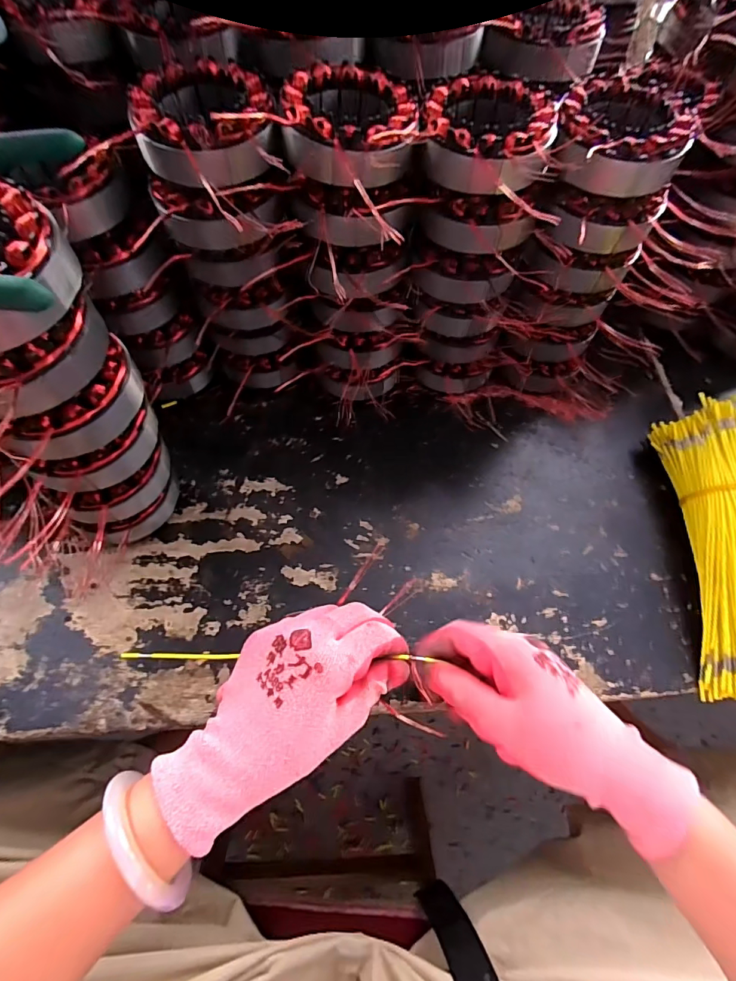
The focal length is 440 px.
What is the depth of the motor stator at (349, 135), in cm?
28.0
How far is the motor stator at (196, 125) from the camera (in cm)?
27.4
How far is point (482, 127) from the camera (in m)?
0.269
